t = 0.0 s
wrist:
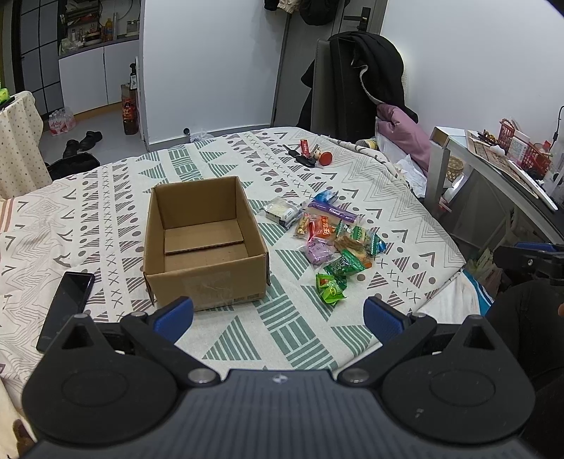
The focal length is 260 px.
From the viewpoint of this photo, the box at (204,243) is 46 cm away.
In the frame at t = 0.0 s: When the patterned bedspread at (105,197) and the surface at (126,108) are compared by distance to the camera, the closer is the patterned bedspread at (105,197).
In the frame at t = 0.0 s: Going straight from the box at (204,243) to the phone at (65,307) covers 28 cm.
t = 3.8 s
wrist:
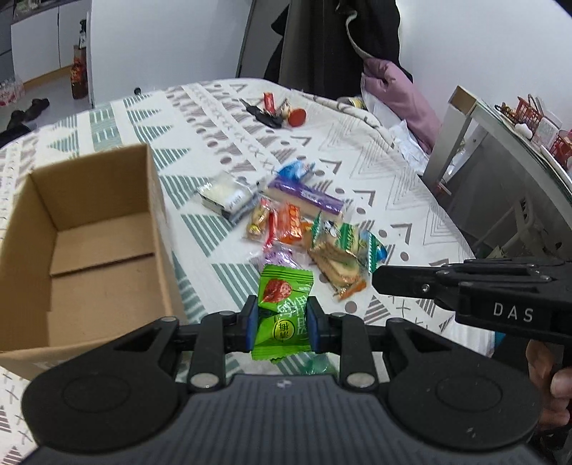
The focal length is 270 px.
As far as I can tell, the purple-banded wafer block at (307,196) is 35 cm from the camera.
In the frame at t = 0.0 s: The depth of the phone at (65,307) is 32 cm.
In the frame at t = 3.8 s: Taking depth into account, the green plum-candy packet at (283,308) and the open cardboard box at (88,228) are 27 cm apart.
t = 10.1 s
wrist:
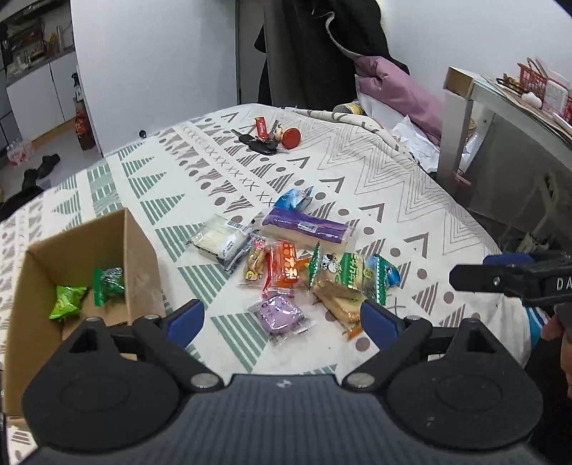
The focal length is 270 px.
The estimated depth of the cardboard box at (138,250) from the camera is 23 cm.
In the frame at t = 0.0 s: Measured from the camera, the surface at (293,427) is 4 cm away.
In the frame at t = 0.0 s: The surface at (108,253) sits 42 cm from the camera.
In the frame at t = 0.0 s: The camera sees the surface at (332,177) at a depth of 68 cm.
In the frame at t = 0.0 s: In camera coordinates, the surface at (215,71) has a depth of 141 cm.
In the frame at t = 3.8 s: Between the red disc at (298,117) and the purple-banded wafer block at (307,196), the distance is 25 cm.
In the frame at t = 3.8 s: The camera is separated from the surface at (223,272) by 28 cm.
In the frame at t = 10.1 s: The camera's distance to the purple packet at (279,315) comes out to 25 cm.
